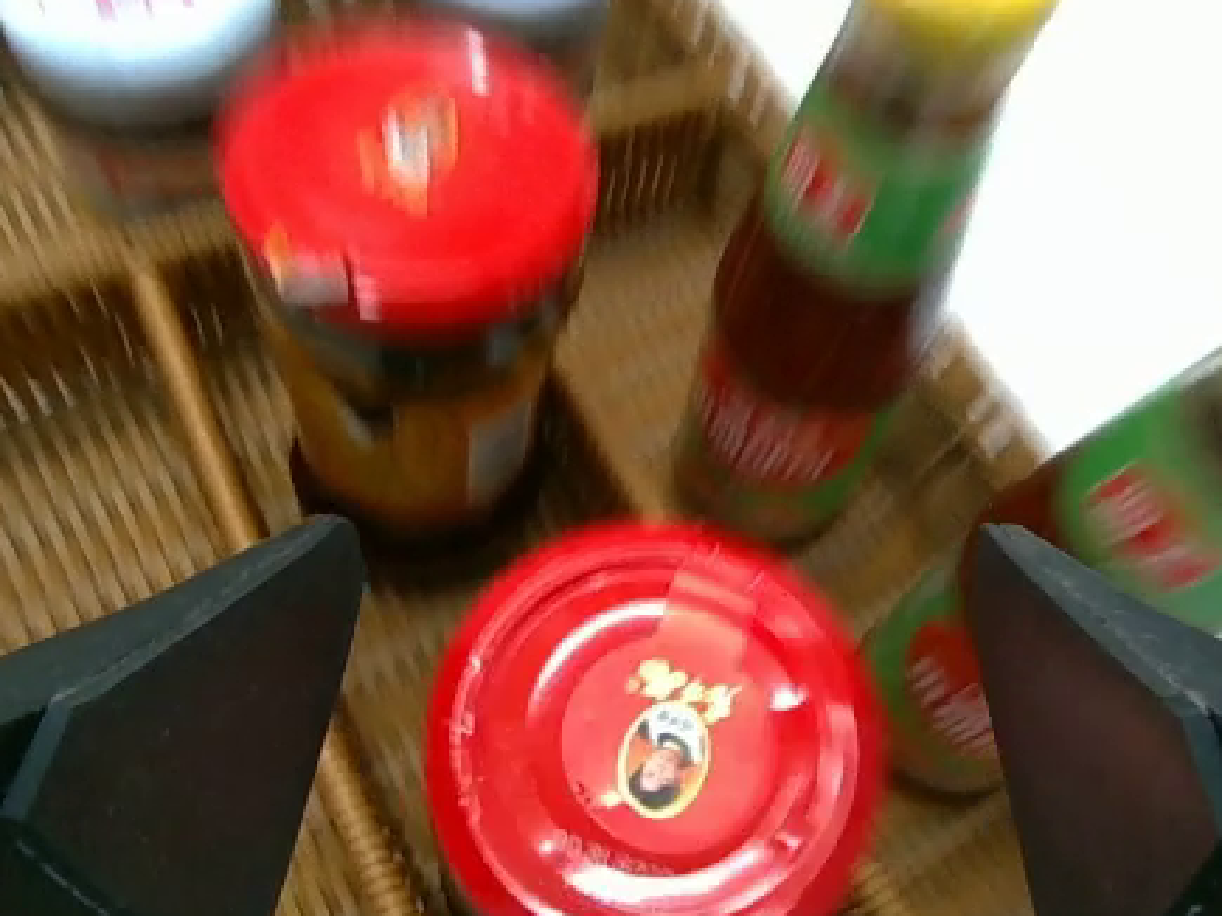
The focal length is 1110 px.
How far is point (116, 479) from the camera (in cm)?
29.6
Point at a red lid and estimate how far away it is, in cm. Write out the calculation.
Position in the image: (653, 729)
Edge pixels: (428, 762), (880, 762)
Size in the image = 880 - 428 = 452 px
True size ≈ 6.3 cm
Depth = focal length * true size / size in the image = 1110 * 6.3 / 452 = 15.5 cm
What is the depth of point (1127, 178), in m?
0.45
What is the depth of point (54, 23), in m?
0.25
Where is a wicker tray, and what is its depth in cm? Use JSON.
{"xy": [54, 414], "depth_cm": 29.8}
